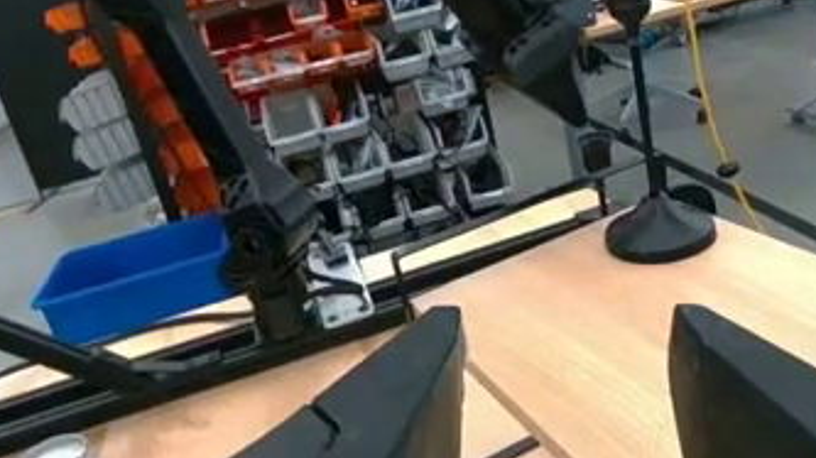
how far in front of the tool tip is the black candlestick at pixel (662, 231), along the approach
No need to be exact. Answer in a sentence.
Depth-wise, along the approach, the black candlestick at pixel (662, 231) lies in front of the fingers by 348mm.
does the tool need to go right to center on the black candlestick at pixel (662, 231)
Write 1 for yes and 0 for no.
1
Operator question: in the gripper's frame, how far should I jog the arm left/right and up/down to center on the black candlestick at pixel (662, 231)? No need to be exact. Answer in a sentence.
To line the gripper up with the black candlestick at pixel (662, 231) in its own frame, it should move 97mm to the right and 131mm down.
